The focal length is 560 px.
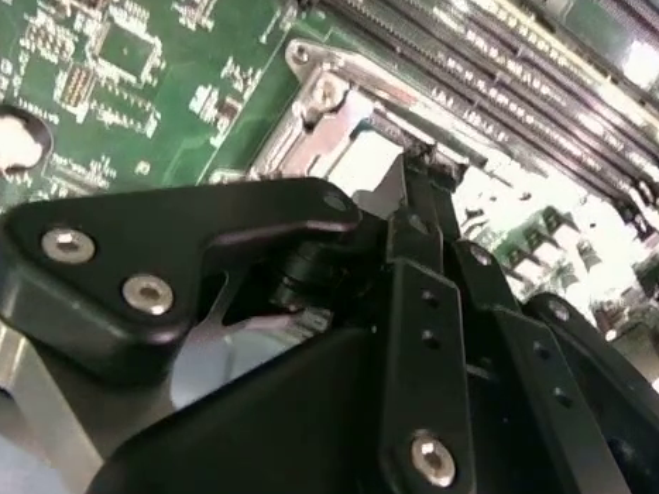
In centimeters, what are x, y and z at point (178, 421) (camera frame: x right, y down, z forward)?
(-1.7, 2.0, 6.6)

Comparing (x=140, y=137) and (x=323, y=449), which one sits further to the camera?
(x=140, y=137)

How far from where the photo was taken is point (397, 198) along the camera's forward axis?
0.450ft

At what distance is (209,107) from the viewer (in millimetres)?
185

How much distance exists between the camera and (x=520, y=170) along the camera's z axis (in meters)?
0.191

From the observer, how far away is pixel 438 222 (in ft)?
0.427

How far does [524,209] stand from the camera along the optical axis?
203 mm

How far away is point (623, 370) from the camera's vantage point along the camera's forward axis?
0.103 m

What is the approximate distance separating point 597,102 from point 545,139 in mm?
20

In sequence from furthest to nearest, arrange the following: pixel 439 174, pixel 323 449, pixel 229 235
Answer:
pixel 439 174 → pixel 229 235 → pixel 323 449

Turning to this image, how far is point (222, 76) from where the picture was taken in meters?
0.178

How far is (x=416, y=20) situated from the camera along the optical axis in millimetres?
160

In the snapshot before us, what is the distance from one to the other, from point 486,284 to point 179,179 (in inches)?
5.10

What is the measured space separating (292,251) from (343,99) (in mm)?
82

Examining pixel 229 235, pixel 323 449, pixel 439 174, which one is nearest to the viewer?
pixel 323 449

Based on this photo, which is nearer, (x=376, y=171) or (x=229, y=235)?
(x=229, y=235)

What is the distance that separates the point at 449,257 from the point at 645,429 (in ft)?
0.163

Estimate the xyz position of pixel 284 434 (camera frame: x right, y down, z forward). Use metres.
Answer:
(-0.005, 0.022, 0.068)

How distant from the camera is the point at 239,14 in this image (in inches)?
6.50

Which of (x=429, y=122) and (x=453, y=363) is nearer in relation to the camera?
(x=453, y=363)

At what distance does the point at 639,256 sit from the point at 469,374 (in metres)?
0.160

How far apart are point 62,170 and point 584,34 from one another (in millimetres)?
182

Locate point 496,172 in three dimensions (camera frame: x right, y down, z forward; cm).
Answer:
(5.8, -2.6, 19.1)
